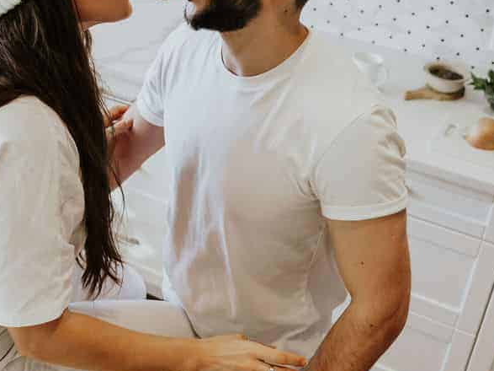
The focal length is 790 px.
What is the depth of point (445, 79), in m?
2.301
